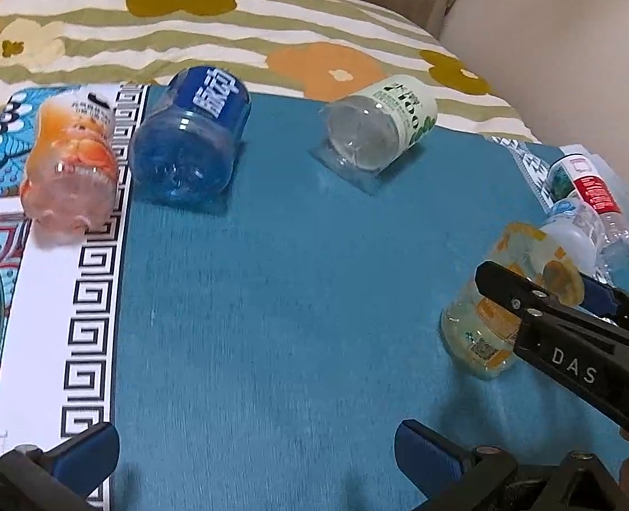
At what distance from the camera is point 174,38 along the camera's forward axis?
77.6cm

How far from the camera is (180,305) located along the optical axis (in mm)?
229

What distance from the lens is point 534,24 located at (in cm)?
99.8

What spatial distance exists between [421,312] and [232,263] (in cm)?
12.6

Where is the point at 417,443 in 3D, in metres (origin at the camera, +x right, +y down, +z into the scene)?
(0.033, 0.057, 0.122)

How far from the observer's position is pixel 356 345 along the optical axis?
0.25 meters

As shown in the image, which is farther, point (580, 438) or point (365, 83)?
point (365, 83)

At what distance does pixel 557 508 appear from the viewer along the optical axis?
6.3cm

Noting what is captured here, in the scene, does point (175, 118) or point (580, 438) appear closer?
point (175, 118)

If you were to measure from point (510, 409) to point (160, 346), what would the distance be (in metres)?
0.22

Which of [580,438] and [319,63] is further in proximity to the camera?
[319,63]

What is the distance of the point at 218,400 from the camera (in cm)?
20.3

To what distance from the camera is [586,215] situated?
323 mm

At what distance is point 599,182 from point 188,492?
0.47m

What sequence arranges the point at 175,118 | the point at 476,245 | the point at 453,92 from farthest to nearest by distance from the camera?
1. the point at 453,92
2. the point at 476,245
3. the point at 175,118

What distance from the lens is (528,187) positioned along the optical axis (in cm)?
43.3

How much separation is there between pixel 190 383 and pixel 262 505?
7.2 centimetres

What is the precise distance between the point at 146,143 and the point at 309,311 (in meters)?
0.14

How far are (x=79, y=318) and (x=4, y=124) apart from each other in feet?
0.69

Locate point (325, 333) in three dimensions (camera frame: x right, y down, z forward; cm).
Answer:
(0.6, 4.5, 24.6)

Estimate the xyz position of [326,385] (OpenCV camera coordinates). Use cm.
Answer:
(0.7, 7.0, 22.6)

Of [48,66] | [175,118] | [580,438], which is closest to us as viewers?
[175,118]

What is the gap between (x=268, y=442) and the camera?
0.645 feet
